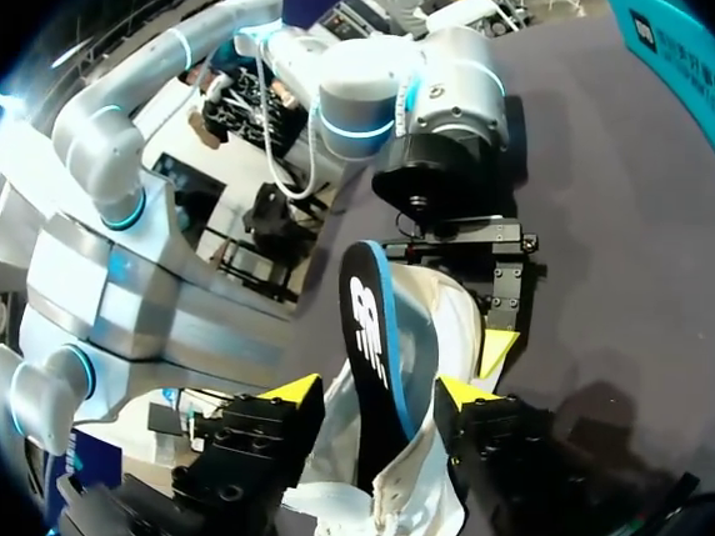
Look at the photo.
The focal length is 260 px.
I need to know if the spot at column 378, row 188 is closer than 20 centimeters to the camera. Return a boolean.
True
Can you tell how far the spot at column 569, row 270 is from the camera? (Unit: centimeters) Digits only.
16
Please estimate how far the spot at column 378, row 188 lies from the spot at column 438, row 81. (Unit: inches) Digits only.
5
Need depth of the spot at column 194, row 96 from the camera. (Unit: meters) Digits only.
2.13
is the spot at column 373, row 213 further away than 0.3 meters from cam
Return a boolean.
True
